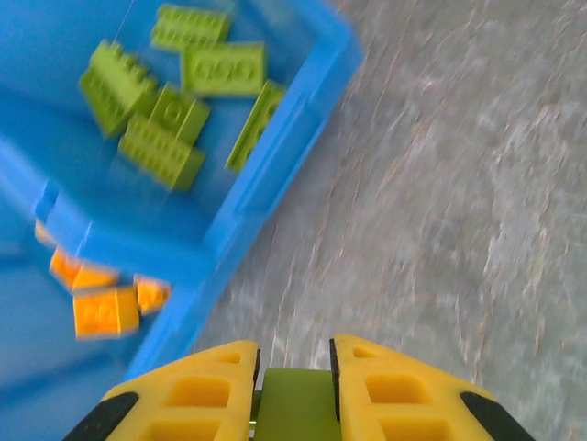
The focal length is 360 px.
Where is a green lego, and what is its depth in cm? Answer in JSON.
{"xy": [271, 94], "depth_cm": 23.9}
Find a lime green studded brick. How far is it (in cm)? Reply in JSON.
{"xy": [221, 69], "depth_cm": 25.2}
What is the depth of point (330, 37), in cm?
18.0
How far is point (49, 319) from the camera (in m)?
0.292
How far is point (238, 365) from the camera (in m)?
0.074
